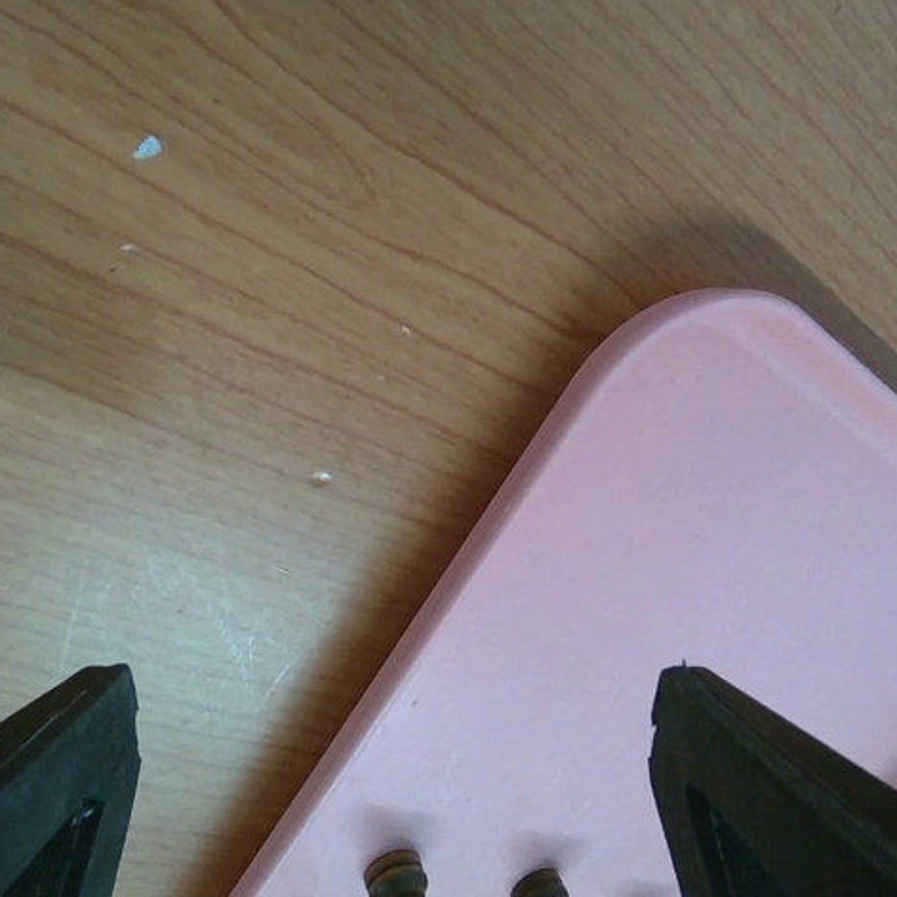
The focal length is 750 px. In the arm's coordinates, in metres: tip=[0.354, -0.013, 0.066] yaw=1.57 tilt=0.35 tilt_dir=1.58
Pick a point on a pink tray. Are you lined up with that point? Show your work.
Pink tray: pixel (726, 505)
Where the gripper would land: (297, 515)
Offset right in the picture: about 0.101 m
Offset up in the picture: about -0.016 m
Picture right, in the arm's axes = (cos(yaw), sin(yaw)) = (cos(1.57), sin(1.57)) = (0.001, 1.000)
Picture up, in the arm's axes = (-sin(yaw), cos(yaw)) = (-1.000, 0.001)
Move = offset right * picture right + offset up * picture up = 0.101 * (0.001, 1.000) + (-0.016) * (-1.000, 0.001) = (0.016, 0.101) m
Target = tip + move = (0.354, -0.013) + (0.016, 0.101) = (0.370, 0.088) m
Length of the move = sqrt(0.016^2 + 0.101^2) = 0.102 m
Lined up (within 0.02 m)? 0.102 >= 0.02, so no
